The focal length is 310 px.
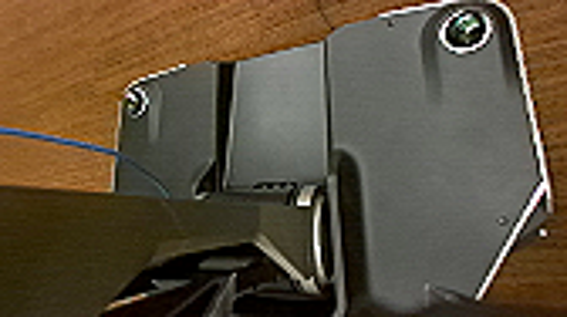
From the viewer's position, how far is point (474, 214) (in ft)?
1.180

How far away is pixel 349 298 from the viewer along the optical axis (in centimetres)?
37.2

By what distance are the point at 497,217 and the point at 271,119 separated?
331mm

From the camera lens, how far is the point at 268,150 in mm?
487

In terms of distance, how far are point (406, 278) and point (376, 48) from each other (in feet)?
0.989

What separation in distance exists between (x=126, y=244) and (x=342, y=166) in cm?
29.6

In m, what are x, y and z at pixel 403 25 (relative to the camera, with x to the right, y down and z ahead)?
(0.163, -0.181, 0.414)

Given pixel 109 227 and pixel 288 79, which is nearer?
pixel 109 227

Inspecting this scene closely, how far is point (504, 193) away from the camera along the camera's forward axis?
351 millimetres

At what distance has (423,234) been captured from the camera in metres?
0.370

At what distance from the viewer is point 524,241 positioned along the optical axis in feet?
1.116

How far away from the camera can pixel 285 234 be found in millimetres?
296

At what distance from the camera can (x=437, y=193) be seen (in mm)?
375

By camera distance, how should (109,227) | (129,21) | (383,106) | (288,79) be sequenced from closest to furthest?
(109,227) < (383,106) < (288,79) < (129,21)

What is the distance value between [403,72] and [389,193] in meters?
0.162

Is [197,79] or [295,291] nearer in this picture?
[295,291]

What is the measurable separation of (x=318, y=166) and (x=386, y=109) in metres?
0.121

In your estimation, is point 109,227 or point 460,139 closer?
point 109,227

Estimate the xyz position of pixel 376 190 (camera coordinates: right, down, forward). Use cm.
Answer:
(11.9, 4.1, 38.8)

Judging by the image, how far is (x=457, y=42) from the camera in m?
0.377

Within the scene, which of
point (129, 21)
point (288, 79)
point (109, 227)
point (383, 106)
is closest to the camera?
point (109, 227)

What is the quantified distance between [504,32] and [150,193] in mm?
566

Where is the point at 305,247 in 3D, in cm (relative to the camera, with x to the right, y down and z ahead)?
(2.4, 9.5, 32.3)
